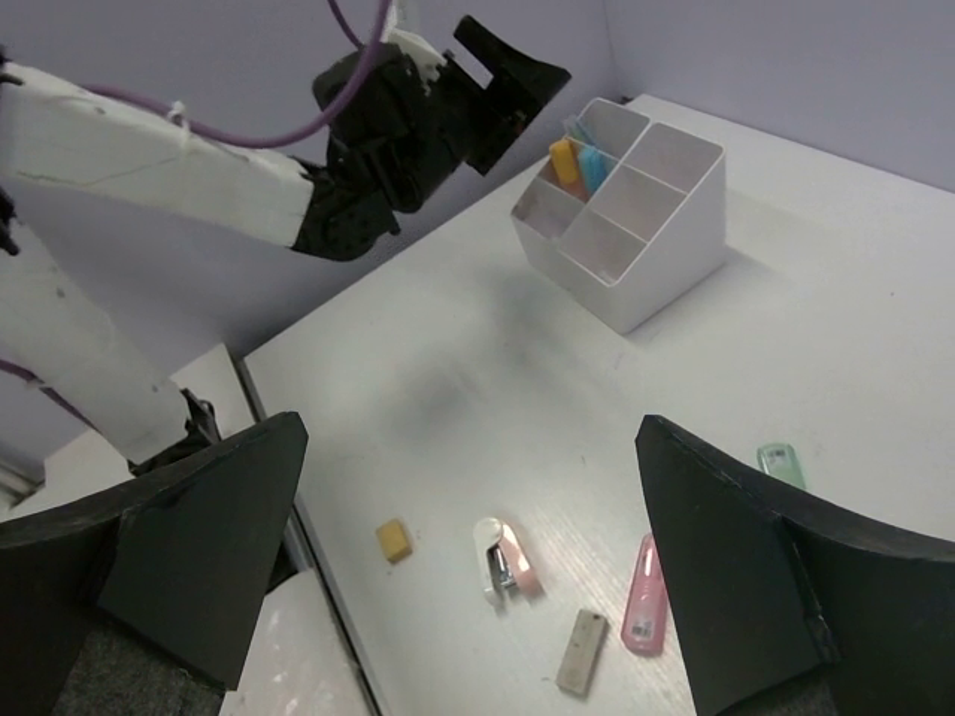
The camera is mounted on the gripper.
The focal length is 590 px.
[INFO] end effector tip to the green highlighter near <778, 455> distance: 38.4 cm
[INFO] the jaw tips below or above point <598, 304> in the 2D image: below
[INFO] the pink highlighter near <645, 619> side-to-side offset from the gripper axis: right: 11.5 cm
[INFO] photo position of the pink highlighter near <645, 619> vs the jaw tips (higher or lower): lower
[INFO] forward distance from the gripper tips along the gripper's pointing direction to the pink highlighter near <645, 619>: 4.1 cm
